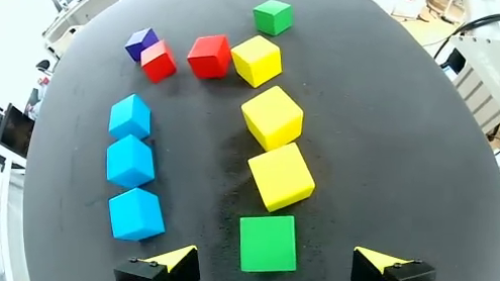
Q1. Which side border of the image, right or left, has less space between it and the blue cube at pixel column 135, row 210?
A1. left

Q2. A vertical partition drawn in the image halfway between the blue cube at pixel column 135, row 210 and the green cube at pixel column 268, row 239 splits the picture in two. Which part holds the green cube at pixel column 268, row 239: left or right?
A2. right

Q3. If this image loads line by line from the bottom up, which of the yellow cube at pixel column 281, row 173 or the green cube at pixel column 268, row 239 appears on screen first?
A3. the green cube

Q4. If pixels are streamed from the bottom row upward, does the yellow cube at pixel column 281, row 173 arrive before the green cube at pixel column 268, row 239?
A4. no

